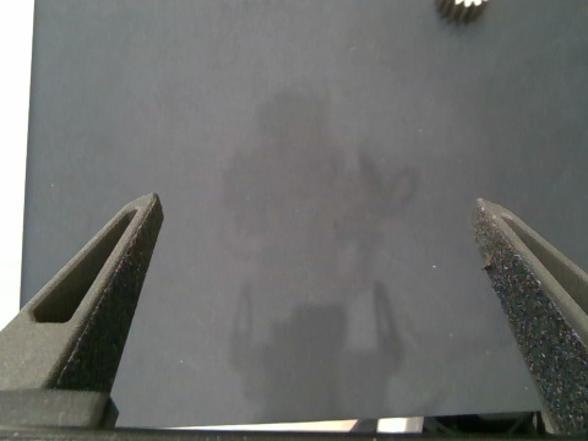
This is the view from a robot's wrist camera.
From the viewpoint of this photo, the spot at pixel (528, 348) is 97mm away.
The distance between the lens and the spot at pixel (241, 217) is 336mm.
Out of the spot at pixel (366, 335) and the spot at pixel (98, 287), the one further from the camera is the spot at pixel (366, 335).
The segment joining the spot at pixel (98, 131) and the spot at pixel (549, 172) has a length of 390mm.
In camera coordinates, the spot at pixel (549, 172) has a depth of 332mm.
